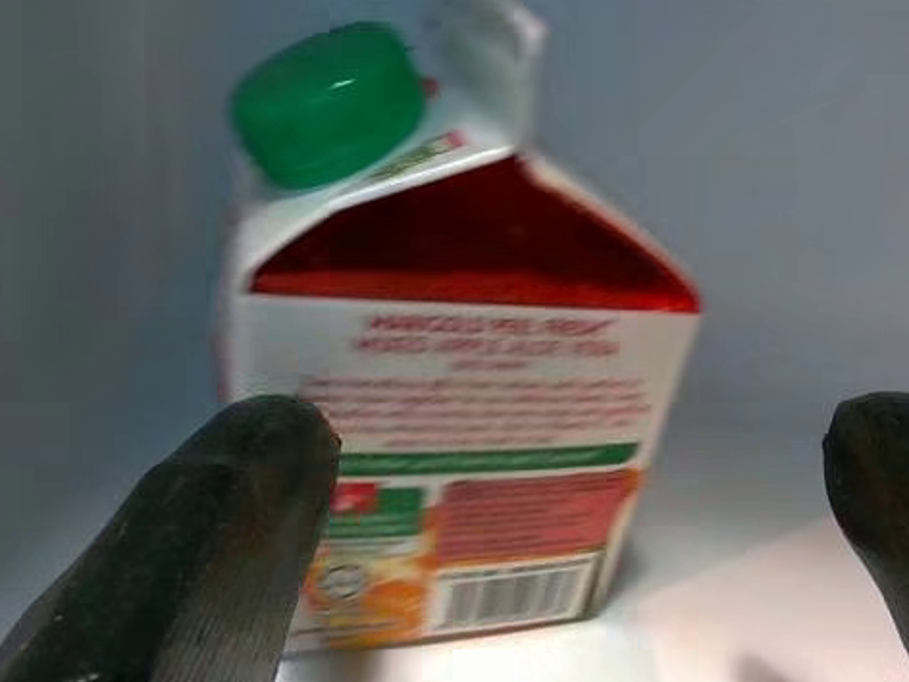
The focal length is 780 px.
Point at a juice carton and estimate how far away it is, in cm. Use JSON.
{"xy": [459, 372], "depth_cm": 10.9}
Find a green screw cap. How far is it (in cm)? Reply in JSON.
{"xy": [328, 97], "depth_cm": 10.5}
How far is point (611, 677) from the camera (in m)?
0.145
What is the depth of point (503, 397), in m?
0.113
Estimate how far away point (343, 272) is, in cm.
9.9
